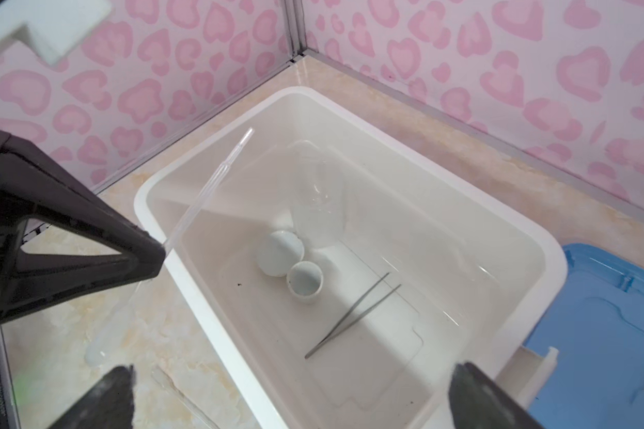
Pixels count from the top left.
Question: With the tweezers near <336, 332> as the goal, is the required motion of the blue lid near <622, 323> to the left or to the right in the image?
Answer: left

Question: Looking from the blue lid near <622, 323> in the image, is the white bin near <350, 409> up or down?
Answer: down

Question: Name the horizontal direction in the image that the small white cup near <305, 278> should be moved to align with the gripper.
Answer: left

Question: Which direction, right or left, would a robot push the blue lid near <622, 323> to get it to the white bin near <350, 409>?
Answer: left

Question: Vertically in the frame, which direction is the white bin near <350, 409> from the small white cup near <305, 278>: down or up?
Answer: down

Question: Does a 7.7 cm forward stroke of the gripper leave the fingertips short of the white bin near <350, 409>? Yes or no?
Answer: yes

Question: Does a forward move of 10 cm leave the gripper's fingertips short of the blue lid near <622, 323>? Yes or no?
Answer: yes

